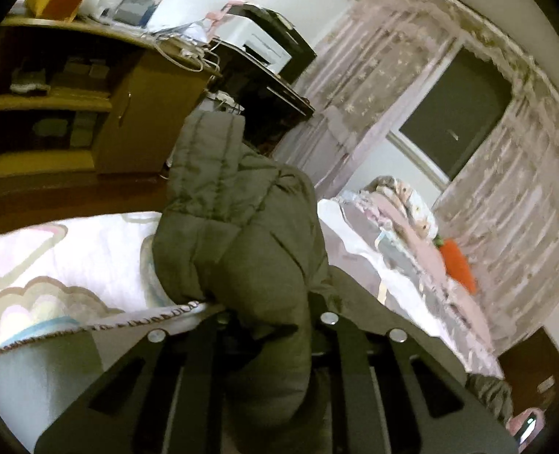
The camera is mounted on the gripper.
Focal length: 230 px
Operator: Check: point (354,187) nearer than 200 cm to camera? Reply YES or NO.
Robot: YES
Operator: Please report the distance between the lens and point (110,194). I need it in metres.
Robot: 0.71 m
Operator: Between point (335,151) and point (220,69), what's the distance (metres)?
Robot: 0.86 m
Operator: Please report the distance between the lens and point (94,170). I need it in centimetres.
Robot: 62 cm
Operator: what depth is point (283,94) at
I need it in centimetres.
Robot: 114 cm
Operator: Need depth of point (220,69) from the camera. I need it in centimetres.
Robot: 82 cm
